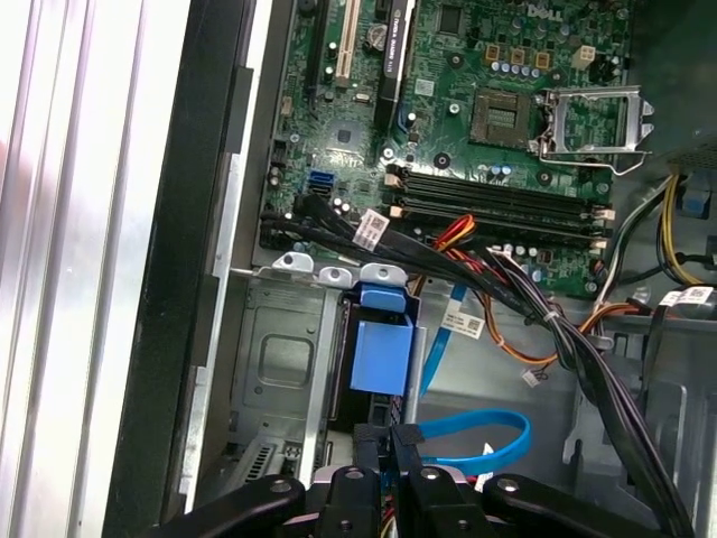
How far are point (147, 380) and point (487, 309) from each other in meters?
0.207

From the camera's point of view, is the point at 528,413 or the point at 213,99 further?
the point at 528,413

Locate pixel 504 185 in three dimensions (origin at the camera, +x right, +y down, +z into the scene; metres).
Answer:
(0.105, -0.062, 0.312)

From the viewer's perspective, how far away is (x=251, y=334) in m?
0.319

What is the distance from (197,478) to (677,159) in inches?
12.94

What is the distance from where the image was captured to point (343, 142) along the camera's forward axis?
31.4 cm

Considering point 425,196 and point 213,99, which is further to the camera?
point 425,196

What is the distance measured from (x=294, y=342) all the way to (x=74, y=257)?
6.78 inches

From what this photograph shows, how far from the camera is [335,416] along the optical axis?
0.172 m

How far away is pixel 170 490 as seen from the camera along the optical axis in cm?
15.1

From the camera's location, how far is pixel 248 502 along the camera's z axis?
10.0 centimetres

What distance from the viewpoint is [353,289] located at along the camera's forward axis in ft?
0.569

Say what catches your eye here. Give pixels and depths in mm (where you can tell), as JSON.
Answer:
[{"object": "disk", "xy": [380, 356], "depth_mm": 169}, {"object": "flat blue wire", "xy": [513, 451]}, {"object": "case wall", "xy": [192, 280], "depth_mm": 151}]

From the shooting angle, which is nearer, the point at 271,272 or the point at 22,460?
the point at 271,272

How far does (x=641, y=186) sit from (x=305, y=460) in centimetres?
31.4

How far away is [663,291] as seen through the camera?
1.060ft

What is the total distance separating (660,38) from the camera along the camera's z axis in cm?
30.3

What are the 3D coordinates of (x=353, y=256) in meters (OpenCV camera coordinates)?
(-0.001, -0.010, 0.252)
